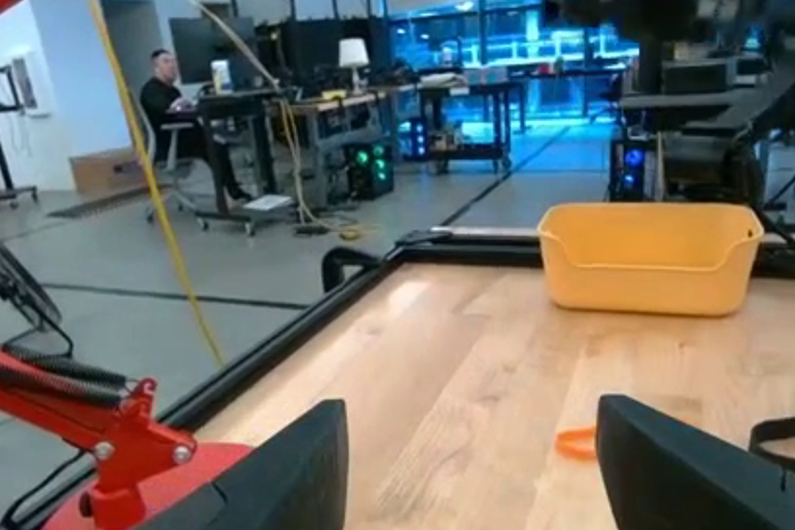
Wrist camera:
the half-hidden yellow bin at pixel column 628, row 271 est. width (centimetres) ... 18
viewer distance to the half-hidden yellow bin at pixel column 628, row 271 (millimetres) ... 585
